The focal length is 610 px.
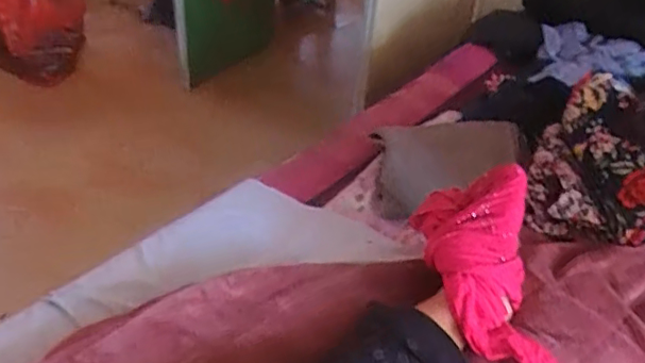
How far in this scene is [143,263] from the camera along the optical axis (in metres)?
0.90

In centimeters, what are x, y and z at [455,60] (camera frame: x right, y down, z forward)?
(31.2, -28.4, 142.2)

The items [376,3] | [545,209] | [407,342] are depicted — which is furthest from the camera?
[376,3]

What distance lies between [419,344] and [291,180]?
47.3cm

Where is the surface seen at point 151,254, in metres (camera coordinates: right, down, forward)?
(-0.248, 0.107, 0.905)

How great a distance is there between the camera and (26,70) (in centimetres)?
257.7

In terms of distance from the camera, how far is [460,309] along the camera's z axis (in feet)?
2.37

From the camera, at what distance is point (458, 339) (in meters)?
0.74

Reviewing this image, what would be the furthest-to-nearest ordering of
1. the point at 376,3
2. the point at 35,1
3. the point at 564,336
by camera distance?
the point at 35,1
the point at 376,3
the point at 564,336

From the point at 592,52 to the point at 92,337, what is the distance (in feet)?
3.82

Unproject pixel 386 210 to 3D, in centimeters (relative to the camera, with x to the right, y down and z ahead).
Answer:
(10.5, 4.7, 99.9)

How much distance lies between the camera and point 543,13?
5.090ft

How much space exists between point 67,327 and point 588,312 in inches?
26.35

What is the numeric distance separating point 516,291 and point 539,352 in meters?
0.09

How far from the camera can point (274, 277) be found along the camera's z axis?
805 mm

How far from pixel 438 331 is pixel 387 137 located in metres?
0.42

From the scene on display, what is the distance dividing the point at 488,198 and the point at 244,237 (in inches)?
14.20

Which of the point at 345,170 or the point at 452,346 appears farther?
the point at 345,170

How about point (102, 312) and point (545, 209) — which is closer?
point (102, 312)

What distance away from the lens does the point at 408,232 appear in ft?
3.11

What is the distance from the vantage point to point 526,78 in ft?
4.30

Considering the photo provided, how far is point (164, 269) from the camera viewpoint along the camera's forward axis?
0.88 metres
